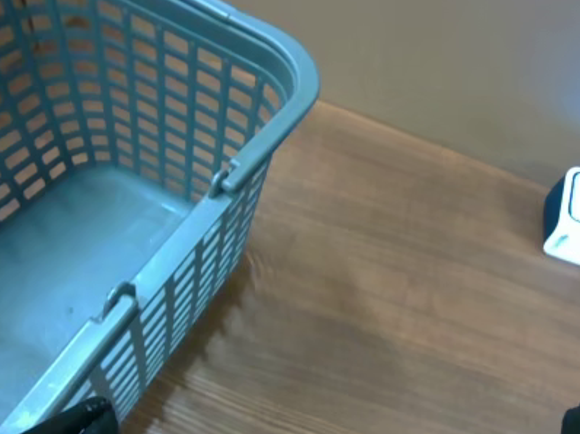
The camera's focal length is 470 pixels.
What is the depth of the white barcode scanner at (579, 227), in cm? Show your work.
Actual size ≈ 14.6 cm
Opposite edges: (579, 168), (579, 264)
Apparent size = 264 − 168 = 96 px
Distance = focal length × actual size ÷ apparent size = 470 × 14.6 ÷ 96 = 71.5 cm
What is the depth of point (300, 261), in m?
0.614
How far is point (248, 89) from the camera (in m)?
0.425
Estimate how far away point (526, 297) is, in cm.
67.1
